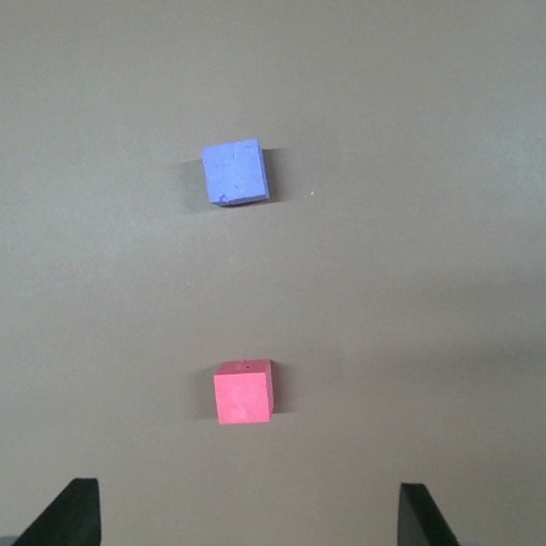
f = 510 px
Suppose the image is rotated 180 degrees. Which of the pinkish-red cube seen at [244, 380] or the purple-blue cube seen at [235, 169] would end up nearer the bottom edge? the purple-blue cube
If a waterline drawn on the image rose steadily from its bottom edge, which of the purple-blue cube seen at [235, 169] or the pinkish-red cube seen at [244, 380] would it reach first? the pinkish-red cube
